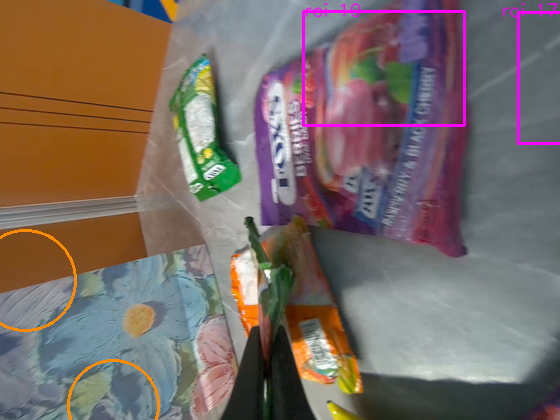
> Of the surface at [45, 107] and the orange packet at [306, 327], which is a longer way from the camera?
The surface at [45, 107]
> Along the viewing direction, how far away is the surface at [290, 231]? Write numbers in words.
Twenty-one centimetres
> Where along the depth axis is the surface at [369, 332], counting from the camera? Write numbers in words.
Eighteen centimetres
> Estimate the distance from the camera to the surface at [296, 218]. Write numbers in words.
Twenty centimetres
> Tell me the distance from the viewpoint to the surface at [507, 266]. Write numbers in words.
Twelve centimetres
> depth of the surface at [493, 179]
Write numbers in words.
Twelve centimetres
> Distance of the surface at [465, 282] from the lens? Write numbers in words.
Fourteen centimetres
